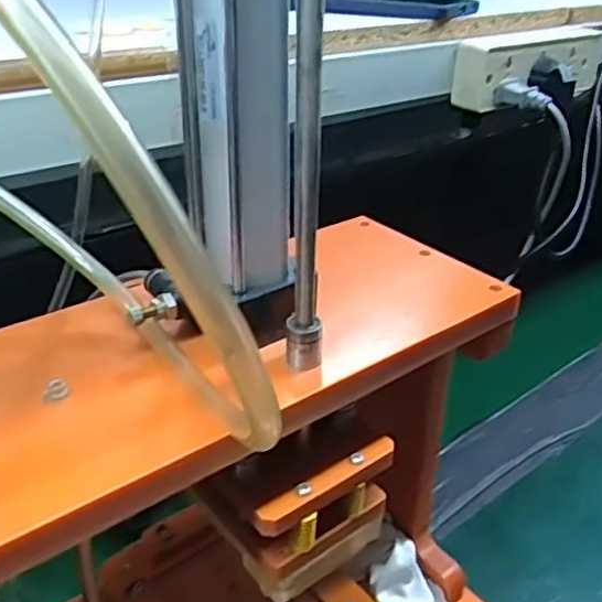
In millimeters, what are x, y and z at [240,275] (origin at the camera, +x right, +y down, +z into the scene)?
(-24, -11, 284)

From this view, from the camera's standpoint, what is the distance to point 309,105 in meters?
0.237

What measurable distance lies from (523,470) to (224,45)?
0.699m

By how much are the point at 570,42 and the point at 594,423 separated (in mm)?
453

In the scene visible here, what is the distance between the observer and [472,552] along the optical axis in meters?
0.637

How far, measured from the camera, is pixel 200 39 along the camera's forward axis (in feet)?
0.819

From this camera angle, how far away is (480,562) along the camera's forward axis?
628mm

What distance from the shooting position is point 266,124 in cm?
26.2

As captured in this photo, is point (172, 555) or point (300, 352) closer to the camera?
point (300, 352)

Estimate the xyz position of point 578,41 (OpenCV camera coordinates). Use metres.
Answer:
(0.239, -0.223, 0.575)

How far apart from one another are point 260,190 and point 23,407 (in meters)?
0.122

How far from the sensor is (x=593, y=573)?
0.640 meters

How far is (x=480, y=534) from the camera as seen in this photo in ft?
2.157

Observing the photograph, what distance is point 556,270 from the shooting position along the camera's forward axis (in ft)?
4.376

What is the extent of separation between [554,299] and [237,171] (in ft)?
4.027

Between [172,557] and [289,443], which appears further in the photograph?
[172,557]

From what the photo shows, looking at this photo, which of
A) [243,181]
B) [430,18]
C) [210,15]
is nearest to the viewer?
[210,15]

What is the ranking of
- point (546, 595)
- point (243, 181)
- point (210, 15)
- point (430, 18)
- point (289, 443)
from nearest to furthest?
point (210, 15), point (243, 181), point (289, 443), point (430, 18), point (546, 595)

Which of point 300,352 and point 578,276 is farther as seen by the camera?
point 578,276

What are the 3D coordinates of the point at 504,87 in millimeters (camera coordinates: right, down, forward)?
(158, -166, 524)

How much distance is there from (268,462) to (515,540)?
0.446 m

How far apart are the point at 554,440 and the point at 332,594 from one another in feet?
1.503

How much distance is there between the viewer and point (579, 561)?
25.55 inches
